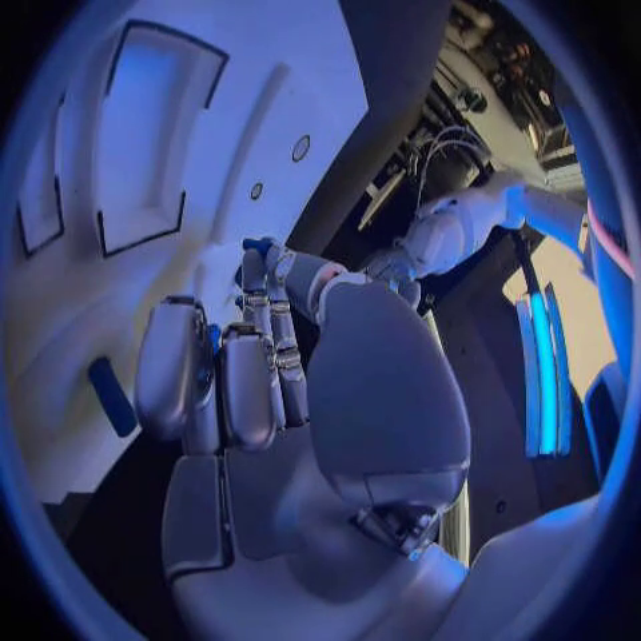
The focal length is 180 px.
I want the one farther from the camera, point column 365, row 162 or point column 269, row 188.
Point column 365, row 162
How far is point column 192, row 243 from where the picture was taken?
~107 millimeters
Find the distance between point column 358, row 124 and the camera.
~175 millimeters
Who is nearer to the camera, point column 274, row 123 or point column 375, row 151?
Point column 274, row 123
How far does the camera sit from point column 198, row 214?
~95 millimeters
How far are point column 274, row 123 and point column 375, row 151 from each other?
~343 millimeters
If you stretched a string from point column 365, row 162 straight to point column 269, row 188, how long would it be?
~295 millimeters
